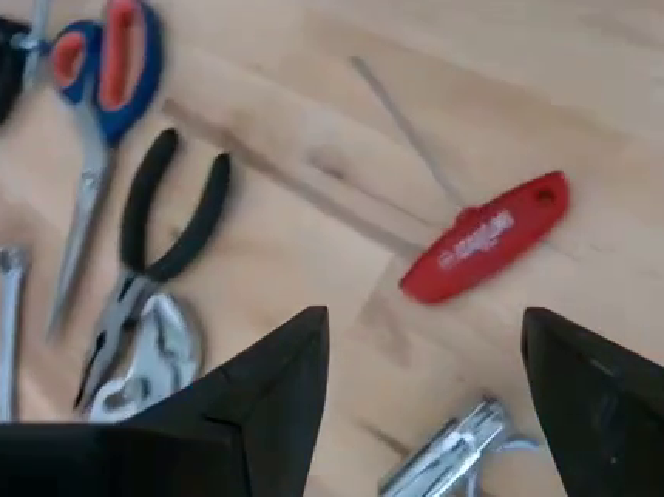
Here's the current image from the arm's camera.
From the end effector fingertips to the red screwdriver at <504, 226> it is 93 millimeters.
